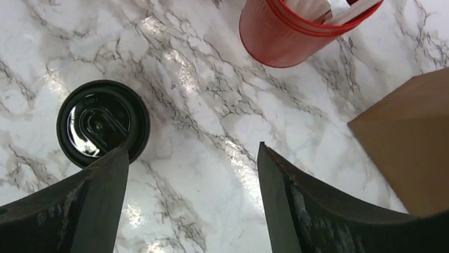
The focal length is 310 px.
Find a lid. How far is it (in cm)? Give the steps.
Location: (104, 116)
Edges: (57, 127), (149, 118)
Apparent size = √((149 − 57)² + (127 − 118)²) = 92 px
Physical size ≈ 8.5 cm
Depth = focal length × physical size / apparent size = 310 × 8.5 / 92 = 28.6 cm
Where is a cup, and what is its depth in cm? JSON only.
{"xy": [278, 37], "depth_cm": 30.0}
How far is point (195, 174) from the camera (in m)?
0.384
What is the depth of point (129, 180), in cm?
38.1
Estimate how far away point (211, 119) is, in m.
0.389
